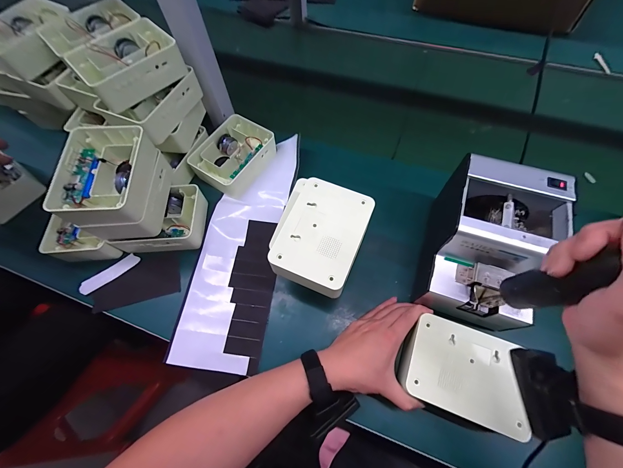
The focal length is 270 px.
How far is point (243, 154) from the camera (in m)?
0.503
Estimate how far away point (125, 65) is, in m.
0.411
